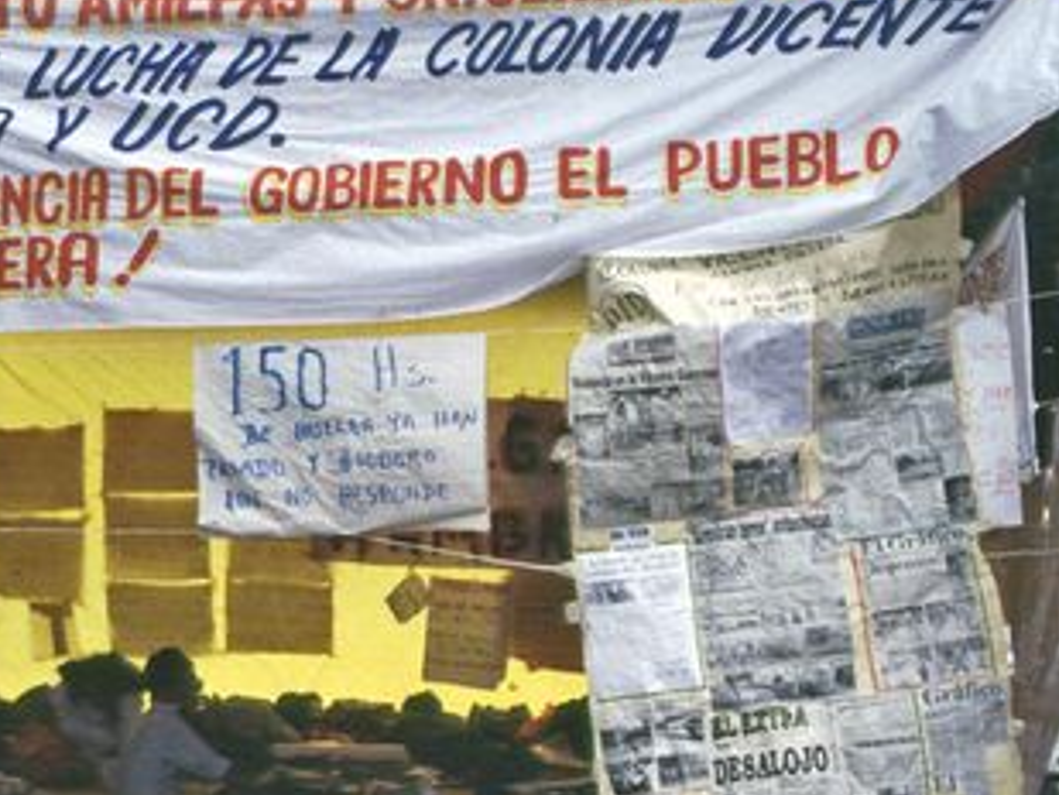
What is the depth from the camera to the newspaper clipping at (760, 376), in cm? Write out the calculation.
Opposite edges: (764, 320), (764, 449)
Physical size across the line of sight ~ 32.6 cm
Size in the image = 449 - 320 = 129 px
Focal length ~ 1870 px
Distance = focal length * physical size / size in the image = 1870 * 32.6 / 129 = 472.6 cm
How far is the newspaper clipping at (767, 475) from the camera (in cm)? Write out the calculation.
Opposite edges: (730, 479), (803, 479)
Physical size across the line of sight ~ 18.4 cm
Size in the image = 803 - 730 = 73 px
Distance = focal length * physical size / size in the image = 1870 * 18.4 / 73 = 471.3 cm
